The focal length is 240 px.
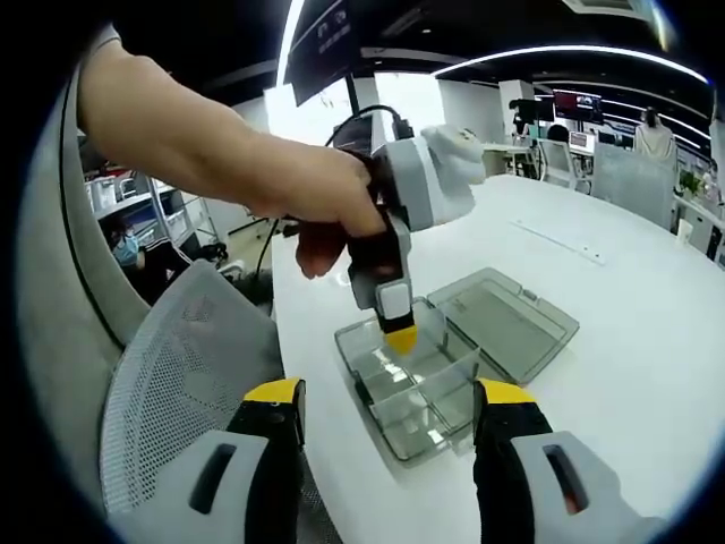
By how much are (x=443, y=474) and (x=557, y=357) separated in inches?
7.27

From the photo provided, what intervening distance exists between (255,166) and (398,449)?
24.8 centimetres

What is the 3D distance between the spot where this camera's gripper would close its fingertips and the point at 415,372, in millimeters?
136

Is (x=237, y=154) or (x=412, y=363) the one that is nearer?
(x=237, y=154)

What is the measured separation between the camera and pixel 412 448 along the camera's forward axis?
175 millimetres

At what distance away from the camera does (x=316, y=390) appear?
0.810ft

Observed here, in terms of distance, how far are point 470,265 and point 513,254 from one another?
4.02 inches

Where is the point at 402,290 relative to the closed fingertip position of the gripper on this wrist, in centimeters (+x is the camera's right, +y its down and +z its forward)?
(0.3, -4.5, 3.8)

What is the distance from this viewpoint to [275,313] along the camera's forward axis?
1.268 feet

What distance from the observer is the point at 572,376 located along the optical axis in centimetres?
18.6

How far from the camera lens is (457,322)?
0.26m

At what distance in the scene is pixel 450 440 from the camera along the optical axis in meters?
0.17

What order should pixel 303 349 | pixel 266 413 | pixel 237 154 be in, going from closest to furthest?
pixel 266 413 < pixel 237 154 < pixel 303 349

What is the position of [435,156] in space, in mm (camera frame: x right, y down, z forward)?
(36, -80, 144)

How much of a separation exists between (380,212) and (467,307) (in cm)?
18.4

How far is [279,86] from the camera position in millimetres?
2983

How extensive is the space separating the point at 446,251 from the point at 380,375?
30.1 centimetres

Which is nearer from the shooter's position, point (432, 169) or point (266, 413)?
point (266, 413)

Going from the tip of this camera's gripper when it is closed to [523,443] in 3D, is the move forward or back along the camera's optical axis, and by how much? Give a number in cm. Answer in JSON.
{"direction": "back", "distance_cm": 7.5}

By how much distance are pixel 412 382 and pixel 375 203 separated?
0.19 meters

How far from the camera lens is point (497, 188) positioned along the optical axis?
0.86m

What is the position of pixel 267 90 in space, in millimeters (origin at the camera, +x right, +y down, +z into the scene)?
(-2046, -3340, 2955)

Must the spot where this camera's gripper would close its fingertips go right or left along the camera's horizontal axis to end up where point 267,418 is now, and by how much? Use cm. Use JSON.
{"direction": "left", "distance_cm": 5.5}

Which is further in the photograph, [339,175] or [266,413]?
[339,175]

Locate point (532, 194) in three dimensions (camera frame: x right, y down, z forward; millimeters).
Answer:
(588, -316, 756)

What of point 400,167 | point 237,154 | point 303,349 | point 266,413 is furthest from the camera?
point 303,349

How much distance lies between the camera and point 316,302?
1.302 feet
